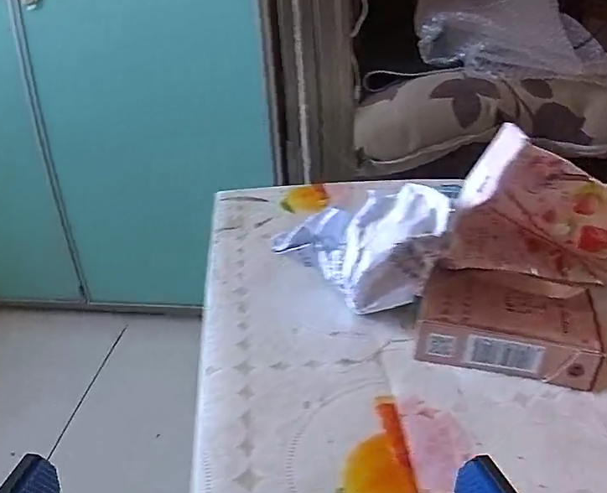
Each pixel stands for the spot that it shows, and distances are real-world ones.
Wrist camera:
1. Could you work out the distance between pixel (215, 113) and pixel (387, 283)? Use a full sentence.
The direct distance between pixel (215, 113) and pixel (387, 283) works out to 61 cm.
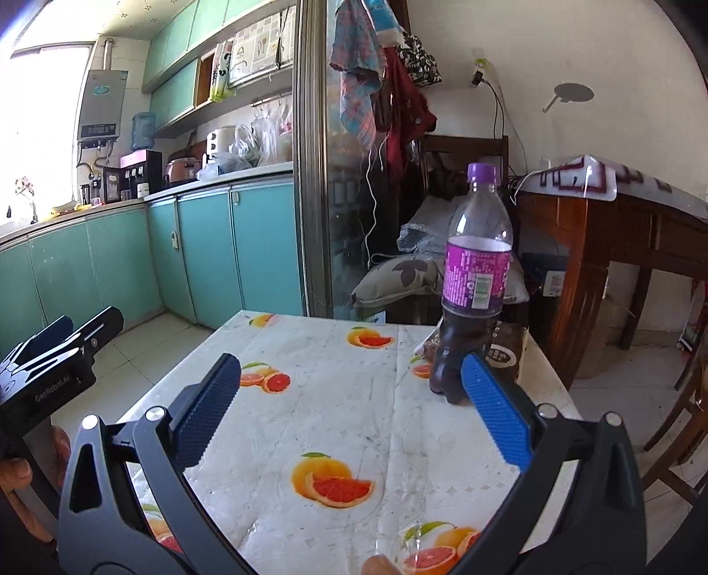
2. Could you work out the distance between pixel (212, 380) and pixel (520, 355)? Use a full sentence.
The direct distance between pixel (212, 380) and pixel (520, 355) works out to 36 cm.
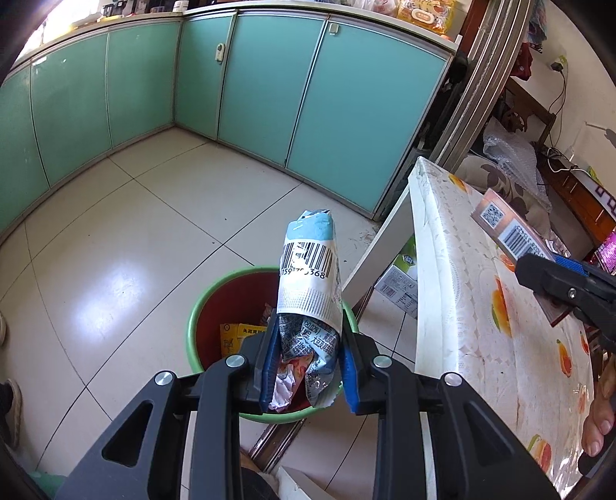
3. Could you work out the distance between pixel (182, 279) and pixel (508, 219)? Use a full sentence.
The direct distance between pixel (182, 279) and pixel (508, 219) works out to 66 cm.
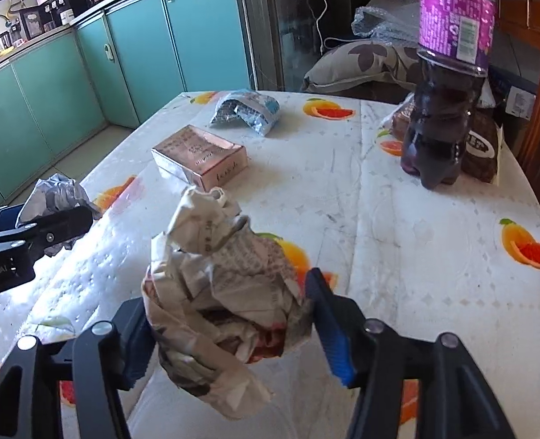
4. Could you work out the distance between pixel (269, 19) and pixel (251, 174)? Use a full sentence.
The direct distance between pixel (269, 19) and pixel (251, 174) works out to 37 cm.
